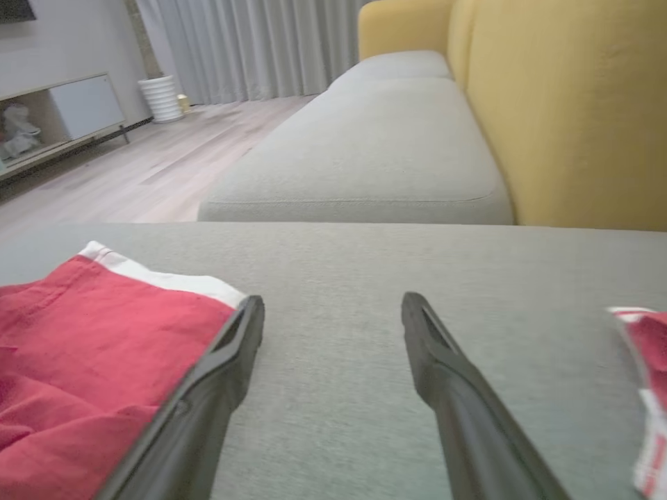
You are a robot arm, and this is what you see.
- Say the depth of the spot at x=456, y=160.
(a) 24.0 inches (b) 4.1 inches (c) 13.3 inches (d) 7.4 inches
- a
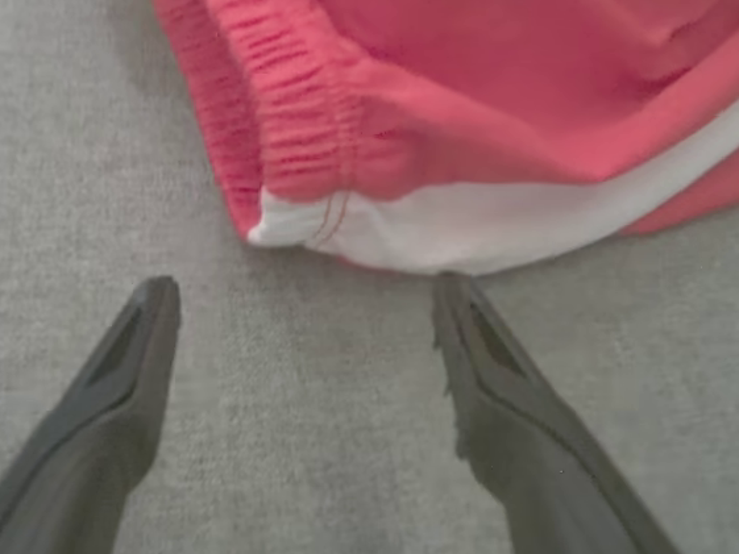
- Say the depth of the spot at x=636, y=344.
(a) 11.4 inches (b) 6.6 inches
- b
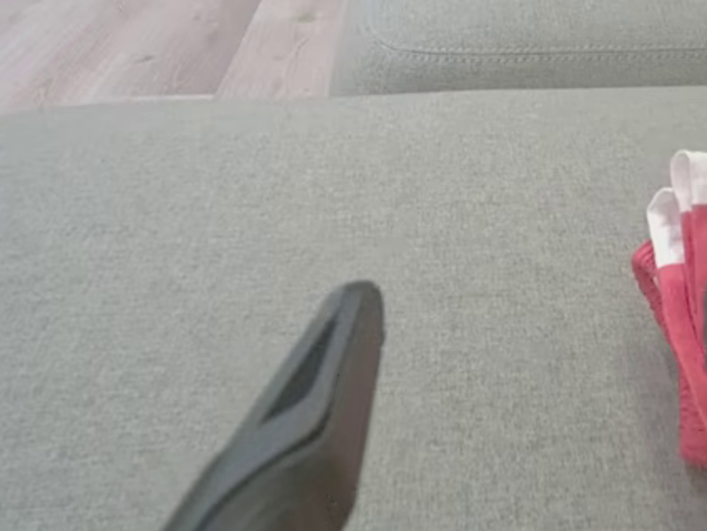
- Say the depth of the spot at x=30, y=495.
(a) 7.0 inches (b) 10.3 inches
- b
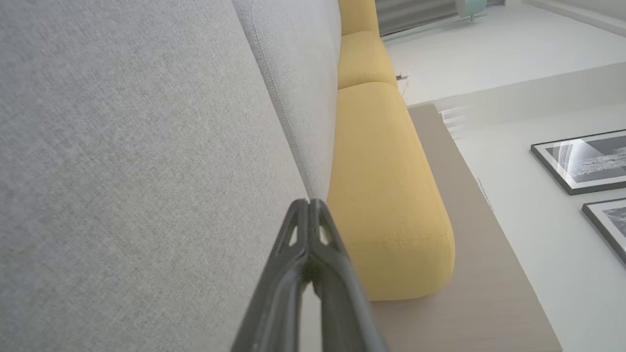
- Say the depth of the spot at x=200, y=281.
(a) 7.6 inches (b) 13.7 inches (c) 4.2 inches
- a
